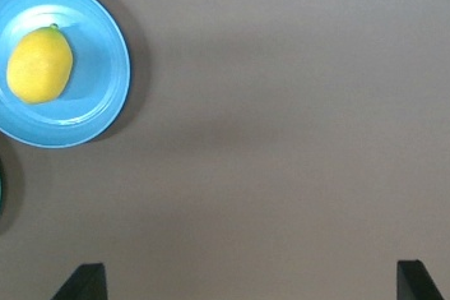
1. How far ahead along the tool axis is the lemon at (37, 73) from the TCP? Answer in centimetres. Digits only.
36.9
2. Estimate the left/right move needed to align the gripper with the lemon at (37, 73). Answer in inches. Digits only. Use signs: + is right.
-9.9
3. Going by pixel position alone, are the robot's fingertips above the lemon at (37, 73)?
no
